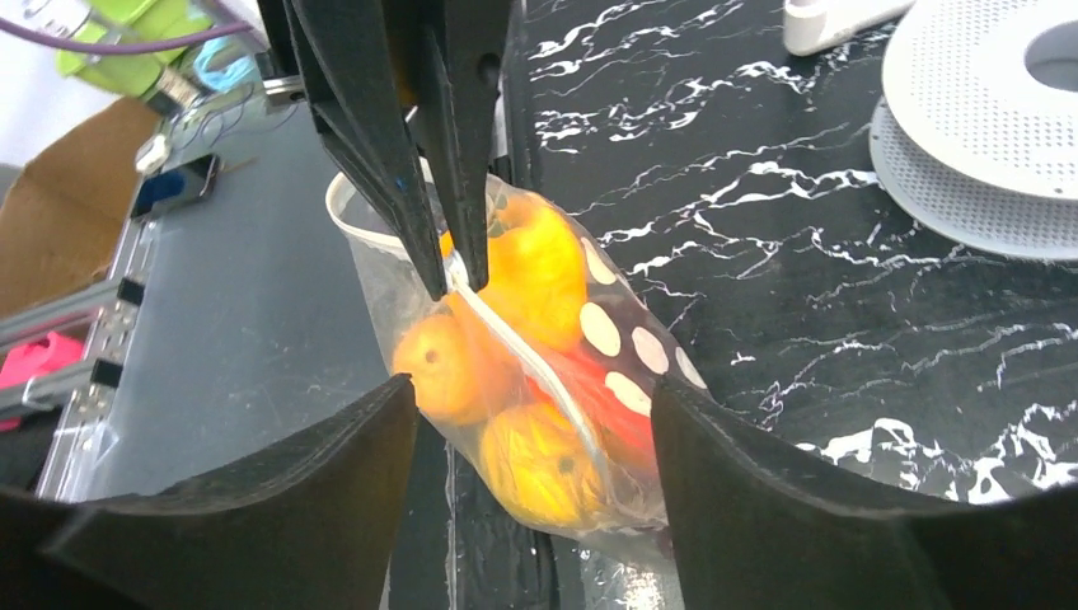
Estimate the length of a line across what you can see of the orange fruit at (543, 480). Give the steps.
Actual size ≈ 5.8 cm
Edge pixels: (504, 411), (570, 528)
Size in the image = sqrt((570 - 504)^2 + (528 - 411)^2) = 134 px
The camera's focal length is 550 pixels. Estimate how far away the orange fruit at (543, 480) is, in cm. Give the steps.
Depth = focal length * actual size / size in the image = 550 * 5.8 / 134 = 23.8 cm
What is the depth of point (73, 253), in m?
1.12
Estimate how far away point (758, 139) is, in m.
0.45
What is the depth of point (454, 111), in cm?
16.7
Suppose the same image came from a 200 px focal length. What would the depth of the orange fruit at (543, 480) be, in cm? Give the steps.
Depth = focal length * actual size / size in the image = 200 * 5.8 / 134 = 8.7 cm
